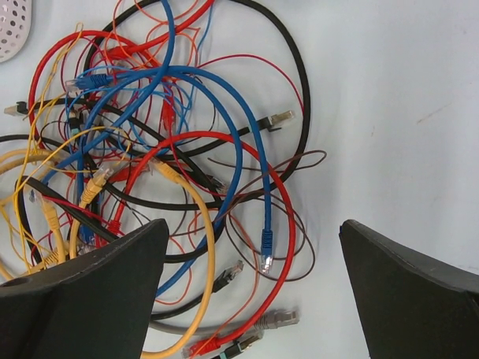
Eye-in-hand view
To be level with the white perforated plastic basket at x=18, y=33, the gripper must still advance 28.6cm.
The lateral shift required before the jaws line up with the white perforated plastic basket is 27.5cm to the left.
